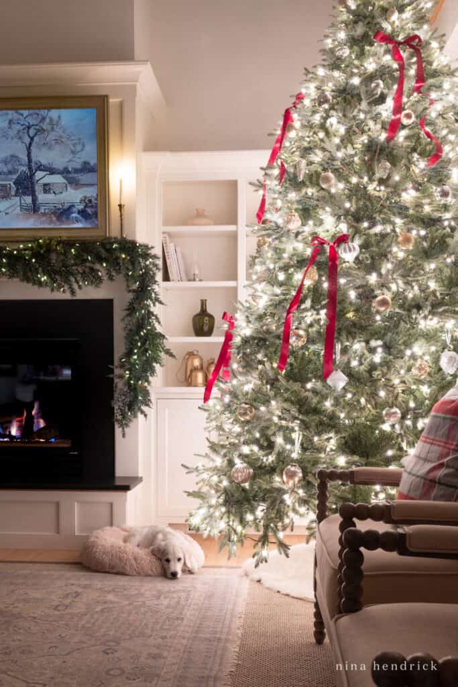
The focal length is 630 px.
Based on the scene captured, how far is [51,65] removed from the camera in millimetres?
3725

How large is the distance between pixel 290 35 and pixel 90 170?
1.76 m

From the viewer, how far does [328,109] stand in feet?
8.95

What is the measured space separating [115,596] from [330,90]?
2.43 metres

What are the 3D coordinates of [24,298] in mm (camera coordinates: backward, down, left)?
(-3869, -276, 1264)

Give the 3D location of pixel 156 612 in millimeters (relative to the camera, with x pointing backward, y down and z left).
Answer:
(-2605, 1121, 301)

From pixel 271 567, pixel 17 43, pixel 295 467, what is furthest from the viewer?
pixel 17 43

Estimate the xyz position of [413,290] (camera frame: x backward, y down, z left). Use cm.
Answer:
(-261, -22, -77)

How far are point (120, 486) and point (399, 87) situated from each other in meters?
2.47

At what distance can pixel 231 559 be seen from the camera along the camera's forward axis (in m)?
3.42

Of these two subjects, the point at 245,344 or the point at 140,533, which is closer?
the point at 245,344

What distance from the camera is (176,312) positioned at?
442 cm

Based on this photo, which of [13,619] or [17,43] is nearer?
[13,619]

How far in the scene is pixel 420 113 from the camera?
8.70ft

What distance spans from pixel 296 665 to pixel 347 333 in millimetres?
1268

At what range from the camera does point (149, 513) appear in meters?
4.00

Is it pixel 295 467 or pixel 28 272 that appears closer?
pixel 295 467

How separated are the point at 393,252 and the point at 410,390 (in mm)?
587

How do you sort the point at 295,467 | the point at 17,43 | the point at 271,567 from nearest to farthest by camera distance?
the point at 295,467 < the point at 271,567 < the point at 17,43

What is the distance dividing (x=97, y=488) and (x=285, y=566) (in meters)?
1.14

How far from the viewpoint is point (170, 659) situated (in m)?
2.16

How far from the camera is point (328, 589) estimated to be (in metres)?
1.62

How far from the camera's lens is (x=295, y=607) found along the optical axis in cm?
268
